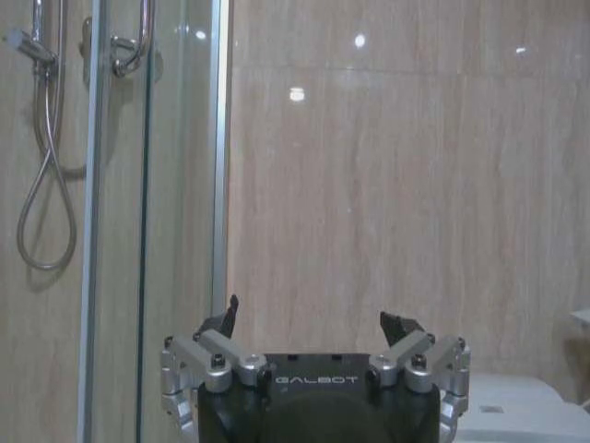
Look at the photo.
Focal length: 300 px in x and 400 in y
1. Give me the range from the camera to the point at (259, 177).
about 82.9 cm
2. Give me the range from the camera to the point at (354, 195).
about 83.0 cm
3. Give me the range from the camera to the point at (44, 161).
about 81.1 cm
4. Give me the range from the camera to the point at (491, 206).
about 82.7 cm
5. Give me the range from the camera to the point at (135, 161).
about 42.5 cm
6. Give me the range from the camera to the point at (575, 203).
about 82.0 cm
